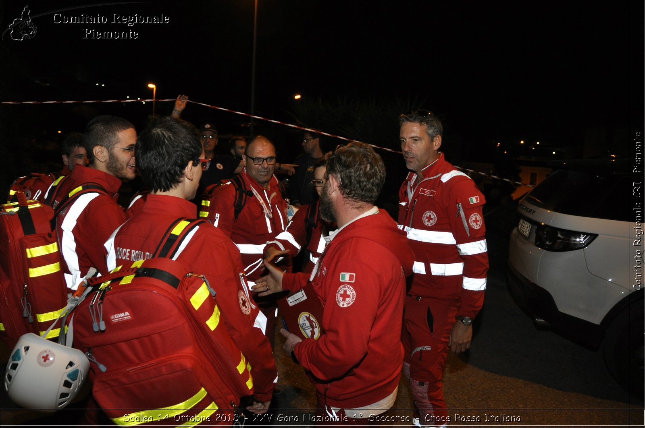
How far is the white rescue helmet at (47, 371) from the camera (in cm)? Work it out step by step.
Edge pixels: (7, 362), (81, 388)
Physical size ≈ 28.5 cm
Apparent size = √((81 − 7)² + (388 − 362)²) = 78 px
Focal length ≈ 420 px
Distance = focal length × physical size / apparent size = 420 × 28.5 / 78 = 153.5 cm
